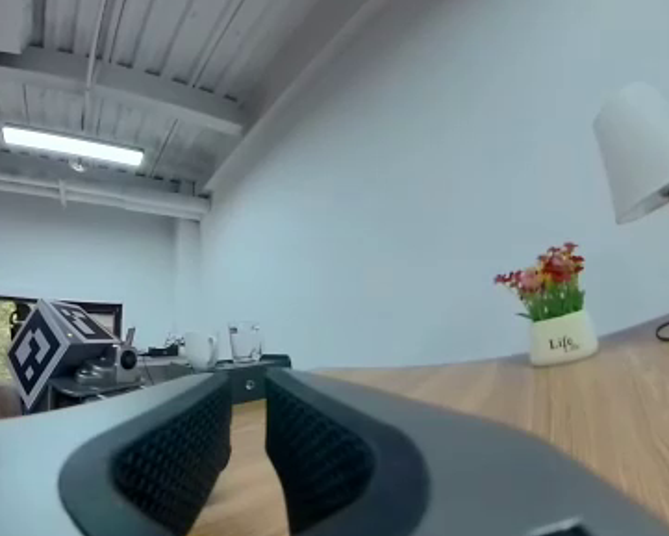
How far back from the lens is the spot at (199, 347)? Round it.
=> 52 centimetres
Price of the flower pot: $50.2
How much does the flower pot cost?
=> The flower pot costs $50.2.
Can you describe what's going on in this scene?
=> Two dark gripper fingers with textured inner pads reach out over a wooden table in a room with pale walls. A small pot of flowers and a white lampshade are on the right, while a cup, a clear glass and a cube with black-and-white markers are on the left. A bright light hangs from the ribbed ceiling.
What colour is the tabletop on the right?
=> Light wood brown.
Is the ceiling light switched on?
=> Yes, it's on.
